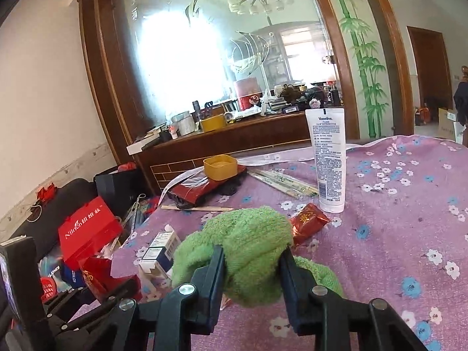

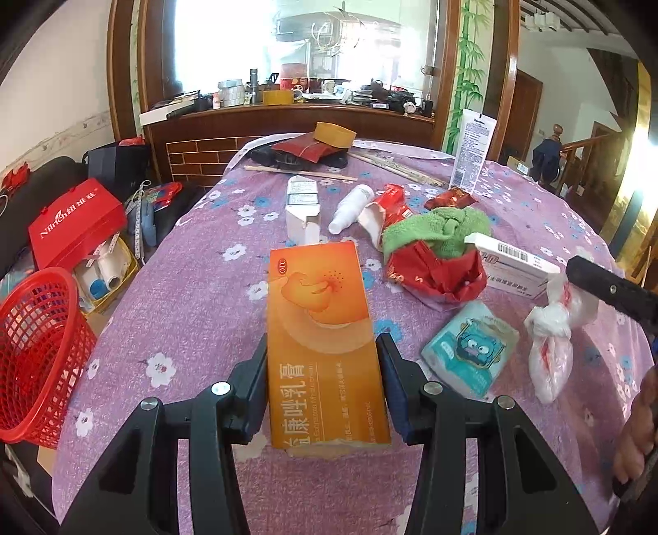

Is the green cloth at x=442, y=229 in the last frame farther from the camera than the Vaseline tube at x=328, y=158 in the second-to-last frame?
no
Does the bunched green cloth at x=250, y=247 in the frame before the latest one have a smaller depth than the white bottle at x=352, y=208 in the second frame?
yes
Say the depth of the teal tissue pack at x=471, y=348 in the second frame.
around 151 millimeters
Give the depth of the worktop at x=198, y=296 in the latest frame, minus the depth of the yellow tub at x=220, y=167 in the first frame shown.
-223 millimeters
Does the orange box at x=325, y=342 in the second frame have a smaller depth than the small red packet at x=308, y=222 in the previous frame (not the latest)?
yes
